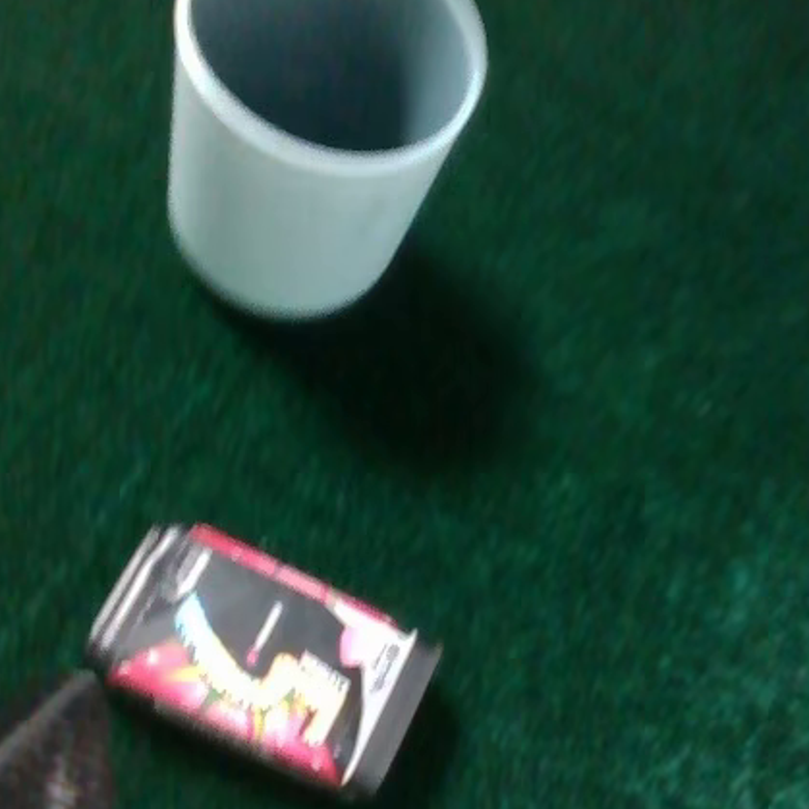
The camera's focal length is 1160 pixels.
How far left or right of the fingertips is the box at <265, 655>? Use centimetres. 6.5 cm left
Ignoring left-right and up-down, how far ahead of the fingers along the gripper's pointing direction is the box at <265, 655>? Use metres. 0.143 m
